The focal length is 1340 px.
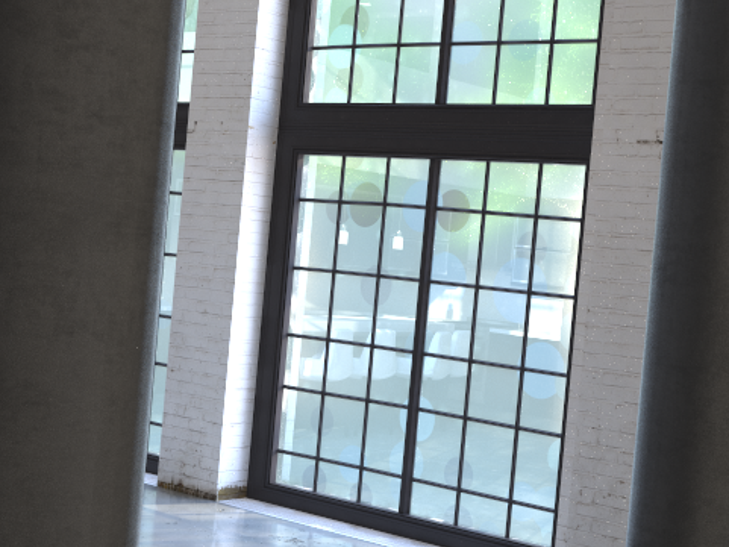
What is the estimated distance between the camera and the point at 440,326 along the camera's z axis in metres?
7.74

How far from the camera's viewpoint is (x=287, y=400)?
27.9 ft

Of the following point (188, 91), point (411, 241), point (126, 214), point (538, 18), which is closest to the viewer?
point (126, 214)

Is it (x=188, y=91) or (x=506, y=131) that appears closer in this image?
(x=506, y=131)

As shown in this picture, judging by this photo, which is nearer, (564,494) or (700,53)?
(700,53)

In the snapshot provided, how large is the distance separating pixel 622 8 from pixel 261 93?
103 inches

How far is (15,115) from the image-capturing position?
2411 mm

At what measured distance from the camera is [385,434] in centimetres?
797

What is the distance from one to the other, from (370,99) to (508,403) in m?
2.07

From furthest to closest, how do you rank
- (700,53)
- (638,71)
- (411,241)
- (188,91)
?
1. (188,91)
2. (411,241)
3. (638,71)
4. (700,53)

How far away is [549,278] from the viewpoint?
7270 mm

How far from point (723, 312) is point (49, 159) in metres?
3.00

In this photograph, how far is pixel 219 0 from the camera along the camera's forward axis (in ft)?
28.2

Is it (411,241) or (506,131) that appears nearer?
(506,131)

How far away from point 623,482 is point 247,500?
112 inches

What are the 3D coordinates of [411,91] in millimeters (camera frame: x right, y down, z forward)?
(281, -1075, 7954)

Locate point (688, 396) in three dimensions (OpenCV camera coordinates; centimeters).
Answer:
(118, 45, 481)

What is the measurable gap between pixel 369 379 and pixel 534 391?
1.18 m

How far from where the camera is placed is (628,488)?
6.54 m

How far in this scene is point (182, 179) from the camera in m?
9.22

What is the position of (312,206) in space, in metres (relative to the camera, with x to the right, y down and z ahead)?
(-0.32, -0.42, 8.43)

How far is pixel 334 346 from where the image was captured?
8.27m

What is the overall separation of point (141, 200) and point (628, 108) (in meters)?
4.48
